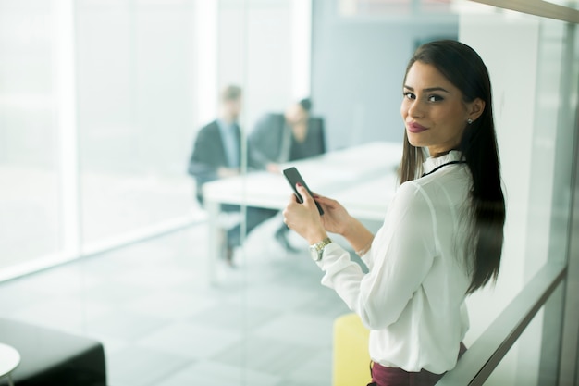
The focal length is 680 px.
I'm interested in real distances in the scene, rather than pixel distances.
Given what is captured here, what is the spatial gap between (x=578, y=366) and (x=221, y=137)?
7.21 feet

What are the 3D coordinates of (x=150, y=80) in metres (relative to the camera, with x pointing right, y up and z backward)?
(-0.87, 0.70, -4.25)

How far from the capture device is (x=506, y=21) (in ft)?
5.64

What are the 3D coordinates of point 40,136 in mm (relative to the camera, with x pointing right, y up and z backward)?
(-1299, 294, -3561)

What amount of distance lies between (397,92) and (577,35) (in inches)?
26.4

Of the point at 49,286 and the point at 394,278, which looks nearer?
the point at 394,278

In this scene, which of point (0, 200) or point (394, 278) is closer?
point (394, 278)

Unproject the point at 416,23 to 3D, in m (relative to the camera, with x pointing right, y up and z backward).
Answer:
(0.54, 0.72, -2.90)

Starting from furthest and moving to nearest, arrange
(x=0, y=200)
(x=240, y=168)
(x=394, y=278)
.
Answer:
(x=240, y=168), (x=0, y=200), (x=394, y=278)

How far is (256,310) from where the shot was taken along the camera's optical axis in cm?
387

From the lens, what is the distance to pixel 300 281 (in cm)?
354

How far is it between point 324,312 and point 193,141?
4.76ft

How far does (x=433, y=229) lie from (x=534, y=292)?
3.24 feet

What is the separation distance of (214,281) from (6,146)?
1.43 meters

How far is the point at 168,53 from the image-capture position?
441cm

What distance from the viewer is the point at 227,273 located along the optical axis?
4031 millimetres

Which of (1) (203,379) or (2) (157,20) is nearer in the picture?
(1) (203,379)

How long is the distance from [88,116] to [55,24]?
0.53m

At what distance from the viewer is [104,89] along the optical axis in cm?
392

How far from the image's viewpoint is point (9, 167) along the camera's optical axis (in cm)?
332

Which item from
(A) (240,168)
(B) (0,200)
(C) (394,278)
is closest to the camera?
(C) (394,278)

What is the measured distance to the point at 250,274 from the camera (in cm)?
384

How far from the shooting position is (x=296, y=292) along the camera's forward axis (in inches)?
142
